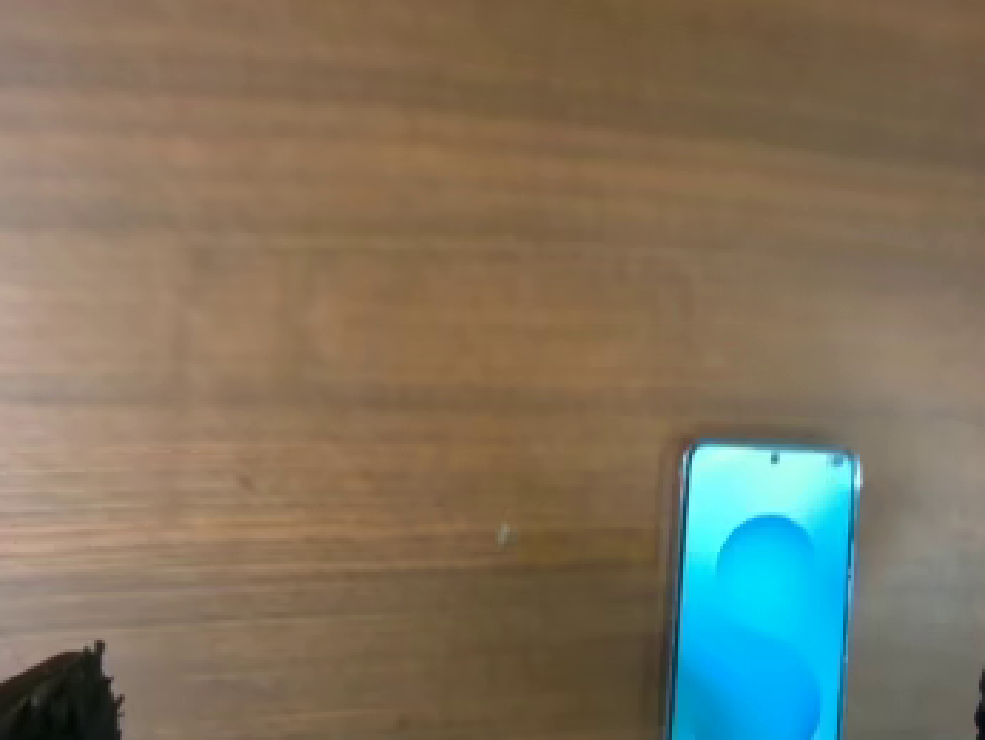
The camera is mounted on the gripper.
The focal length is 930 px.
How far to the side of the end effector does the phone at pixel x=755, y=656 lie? 6.9cm right.
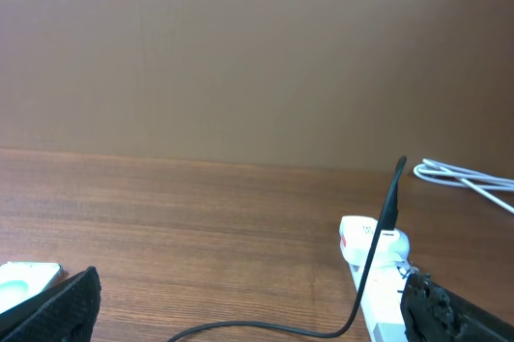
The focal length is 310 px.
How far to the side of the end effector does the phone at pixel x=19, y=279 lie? 24.2cm left.
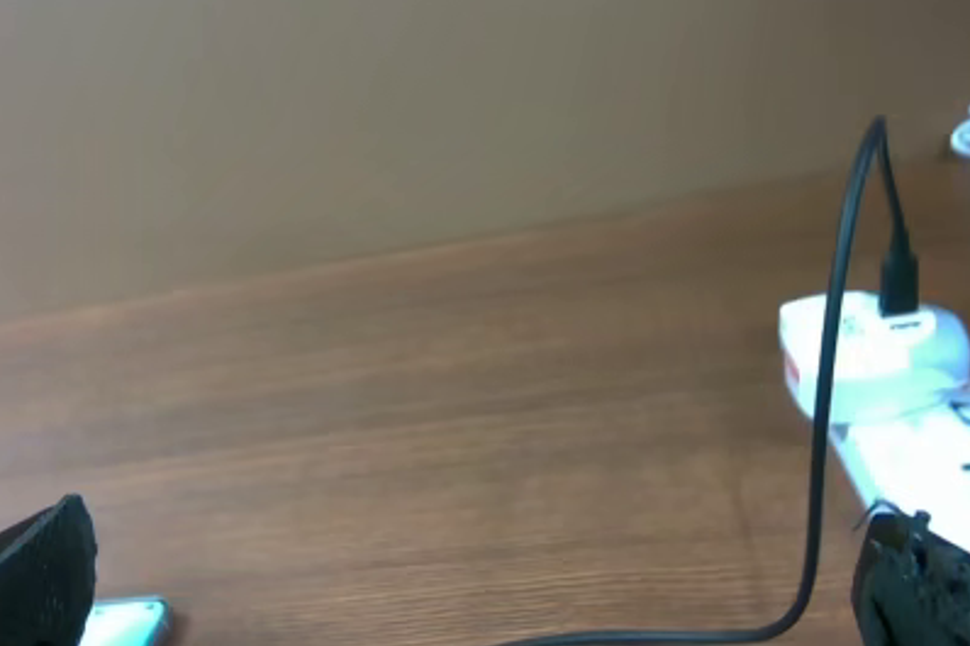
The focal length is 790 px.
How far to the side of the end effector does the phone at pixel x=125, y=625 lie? 15.0cm left.
